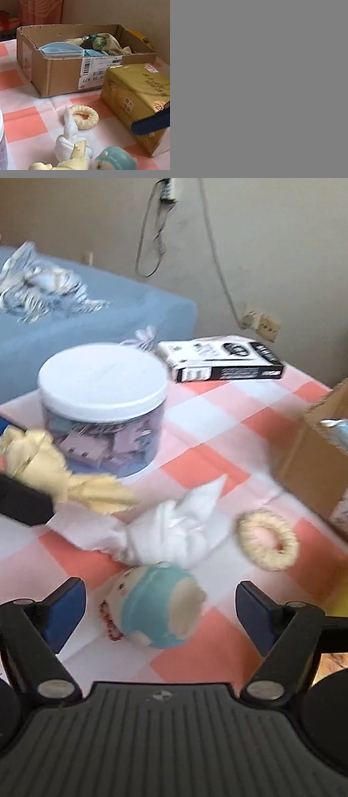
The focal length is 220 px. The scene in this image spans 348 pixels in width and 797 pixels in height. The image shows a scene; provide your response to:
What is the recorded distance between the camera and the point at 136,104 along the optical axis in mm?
288

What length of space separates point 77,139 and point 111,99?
0.352 ft

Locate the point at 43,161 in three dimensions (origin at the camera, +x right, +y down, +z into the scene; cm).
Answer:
(-4.8, 8.9, 24.4)

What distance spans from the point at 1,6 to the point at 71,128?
1.17m

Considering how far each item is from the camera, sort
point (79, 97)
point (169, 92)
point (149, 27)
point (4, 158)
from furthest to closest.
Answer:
point (149, 27) > point (79, 97) > point (169, 92) > point (4, 158)

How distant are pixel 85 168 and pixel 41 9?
2.815ft

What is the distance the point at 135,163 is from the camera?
216 mm

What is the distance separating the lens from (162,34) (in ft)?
1.78

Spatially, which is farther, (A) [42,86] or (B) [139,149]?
(A) [42,86]

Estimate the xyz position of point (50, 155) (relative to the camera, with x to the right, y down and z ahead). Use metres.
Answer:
(-0.040, 0.084, 0.255)

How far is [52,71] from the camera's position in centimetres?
31.2

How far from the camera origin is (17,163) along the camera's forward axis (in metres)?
0.24

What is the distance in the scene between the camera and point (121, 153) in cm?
21.5

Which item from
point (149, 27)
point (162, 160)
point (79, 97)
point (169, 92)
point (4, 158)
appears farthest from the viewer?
point (149, 27)

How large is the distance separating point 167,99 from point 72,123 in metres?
0.14

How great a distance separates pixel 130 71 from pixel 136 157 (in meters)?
0.13

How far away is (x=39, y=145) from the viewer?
264 millimetres

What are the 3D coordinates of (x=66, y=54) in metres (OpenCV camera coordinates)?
(-0.028, -0.048, 0.348)

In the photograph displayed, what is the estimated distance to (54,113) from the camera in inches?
12.46

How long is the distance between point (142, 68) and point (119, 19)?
0.37m

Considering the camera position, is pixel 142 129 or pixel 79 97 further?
pixel 79 97

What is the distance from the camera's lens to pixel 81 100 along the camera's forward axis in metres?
0.35

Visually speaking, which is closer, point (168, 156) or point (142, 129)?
point (142, 129)
